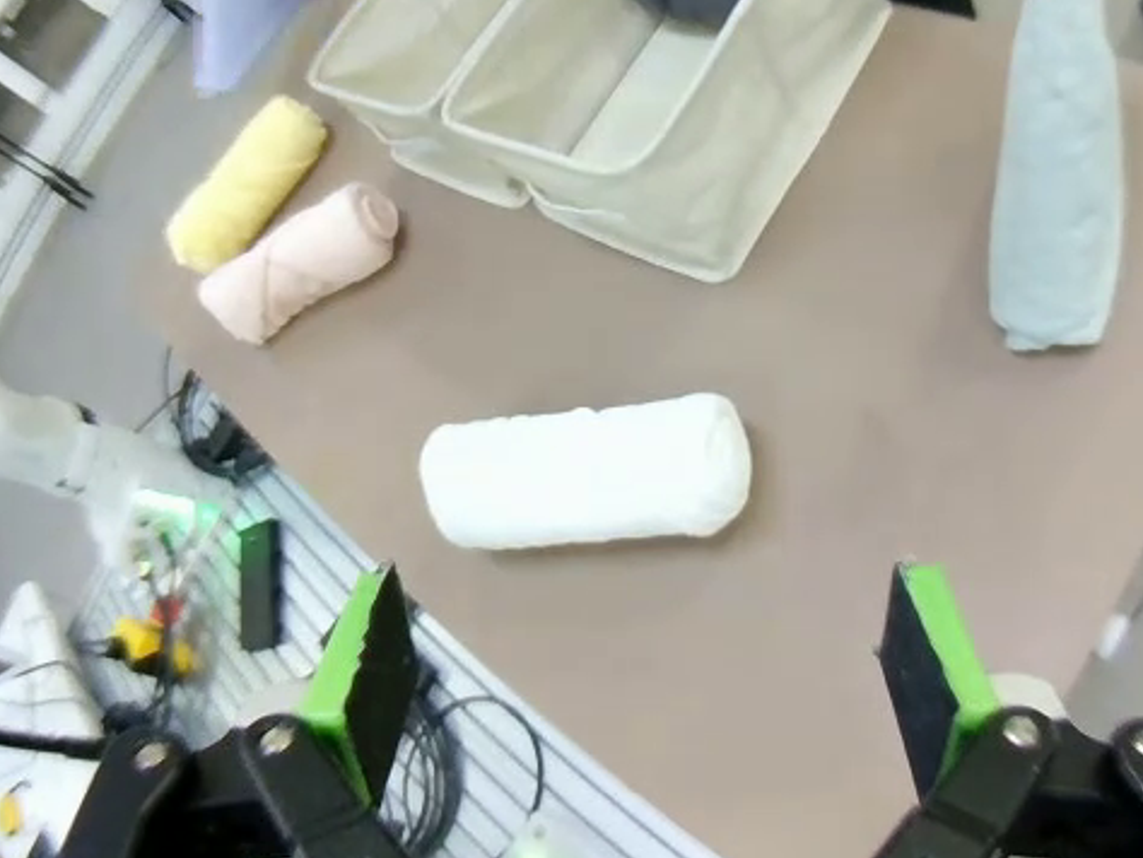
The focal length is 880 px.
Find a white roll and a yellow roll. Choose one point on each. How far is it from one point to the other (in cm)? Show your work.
White roll: pixel (657, 468), depth ~ 50.8 cm
Yellow roll: pixel (276, 150), depth ~ 90.1 cm
Offset across the image ~ 50.5 cm
Depth offset = 90.1 - 50.8 = 39.3 cm
Straight-line distance = sqrt(offset across the image**2 + depth offset**2) = sqrt(50.5**2 + 39.3**2) = 64.0 cm
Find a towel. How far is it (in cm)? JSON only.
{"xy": [329, 247], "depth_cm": 77.4}
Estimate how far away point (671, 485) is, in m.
0.505
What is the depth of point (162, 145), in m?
3.273
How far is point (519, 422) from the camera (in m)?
0.562
